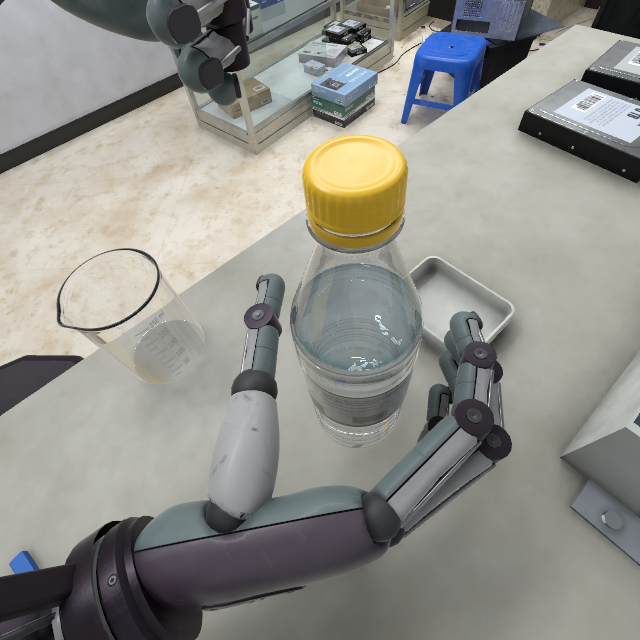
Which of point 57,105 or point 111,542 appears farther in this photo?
point 57,105

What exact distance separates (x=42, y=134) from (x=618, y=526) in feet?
9.031

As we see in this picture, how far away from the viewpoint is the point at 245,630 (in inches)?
8.68

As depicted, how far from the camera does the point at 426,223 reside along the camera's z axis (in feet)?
1.271

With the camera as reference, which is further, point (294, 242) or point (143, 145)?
point (143, 145)

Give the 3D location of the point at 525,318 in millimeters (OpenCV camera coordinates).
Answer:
(178, -1, 316)

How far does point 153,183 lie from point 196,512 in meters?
2.009

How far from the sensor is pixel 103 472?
0.913 feet

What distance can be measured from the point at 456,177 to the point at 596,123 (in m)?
0.164

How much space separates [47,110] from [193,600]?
104.12 inches

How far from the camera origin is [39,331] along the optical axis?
1394mm

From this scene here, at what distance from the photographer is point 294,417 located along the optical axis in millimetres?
288

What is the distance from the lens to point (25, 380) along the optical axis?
0.985 meters

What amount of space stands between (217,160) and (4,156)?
117.6 centimetres

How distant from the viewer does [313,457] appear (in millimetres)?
270

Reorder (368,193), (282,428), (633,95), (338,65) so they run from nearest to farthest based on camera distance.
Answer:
(368,193) < (282,428) < (633,95) < (338,65)

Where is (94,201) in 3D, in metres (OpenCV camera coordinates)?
(-1.110, -0.584, 1.794)

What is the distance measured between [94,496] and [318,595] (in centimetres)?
17.6

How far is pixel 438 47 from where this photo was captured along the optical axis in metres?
1.684

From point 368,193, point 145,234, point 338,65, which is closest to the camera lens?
point 368,193

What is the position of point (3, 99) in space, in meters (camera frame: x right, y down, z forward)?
(-1.597, -1.113, 1.839)

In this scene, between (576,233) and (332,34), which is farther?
(332,34)

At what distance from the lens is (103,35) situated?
6.397ft
